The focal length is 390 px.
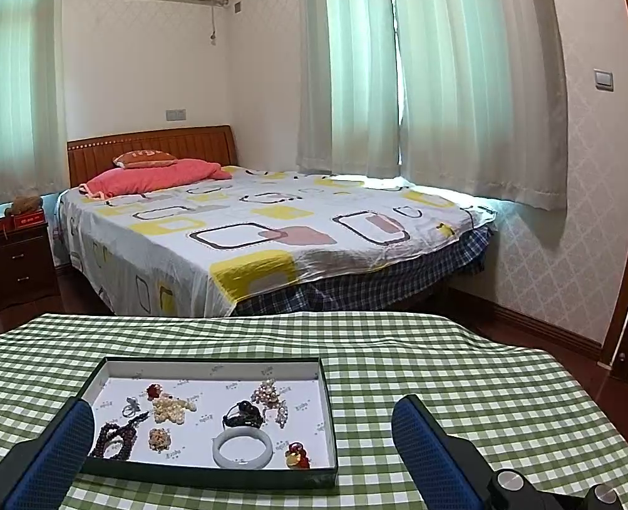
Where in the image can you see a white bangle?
(241, 448)

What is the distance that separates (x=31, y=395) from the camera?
0.44 meters

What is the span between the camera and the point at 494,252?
175.7 centimetres

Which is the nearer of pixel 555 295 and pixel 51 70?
pixel 555 295

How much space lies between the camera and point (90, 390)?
1.474ft

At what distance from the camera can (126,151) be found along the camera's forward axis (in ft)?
8.14

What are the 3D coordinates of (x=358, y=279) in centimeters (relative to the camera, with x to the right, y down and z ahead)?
(12.7, 6.8, 110.0)

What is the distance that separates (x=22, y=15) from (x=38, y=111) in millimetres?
760

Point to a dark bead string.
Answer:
[113, 438]

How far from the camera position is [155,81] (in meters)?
2.59

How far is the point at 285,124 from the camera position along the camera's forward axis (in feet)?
8.69

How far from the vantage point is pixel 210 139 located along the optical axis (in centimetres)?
295.9

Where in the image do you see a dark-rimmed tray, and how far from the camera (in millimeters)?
(206, 474), 330 millimeters

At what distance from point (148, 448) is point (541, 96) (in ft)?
5.83

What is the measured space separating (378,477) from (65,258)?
2.56 meters

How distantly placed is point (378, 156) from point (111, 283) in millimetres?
1472

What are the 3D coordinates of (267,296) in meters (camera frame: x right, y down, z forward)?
(-0.108, 0.095, 0.884)

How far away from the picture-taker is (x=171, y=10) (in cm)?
250.9

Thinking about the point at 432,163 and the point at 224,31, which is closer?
the point at 432,163

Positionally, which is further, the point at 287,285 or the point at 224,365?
the point at 287,285
